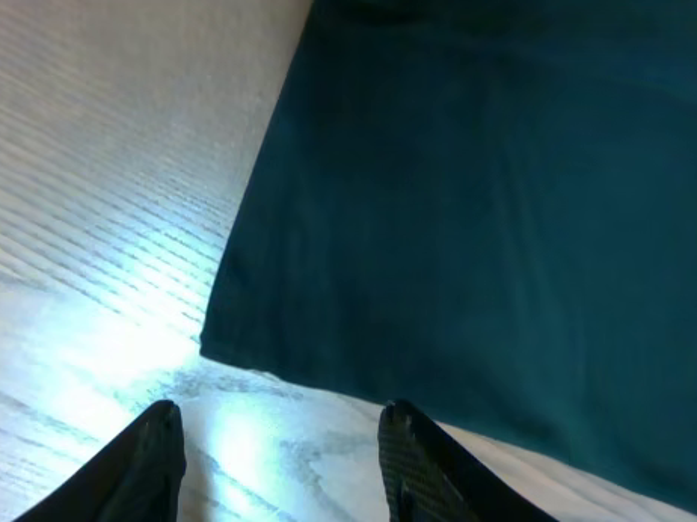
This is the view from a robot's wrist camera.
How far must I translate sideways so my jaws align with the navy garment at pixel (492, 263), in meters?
0.107 meters to the right
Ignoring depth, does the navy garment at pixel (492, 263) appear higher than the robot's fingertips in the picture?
yes
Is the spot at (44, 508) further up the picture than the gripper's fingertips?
no
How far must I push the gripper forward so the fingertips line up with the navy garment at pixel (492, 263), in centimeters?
15.0 centimeters
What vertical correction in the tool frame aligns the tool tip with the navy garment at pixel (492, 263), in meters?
0.042 meters down
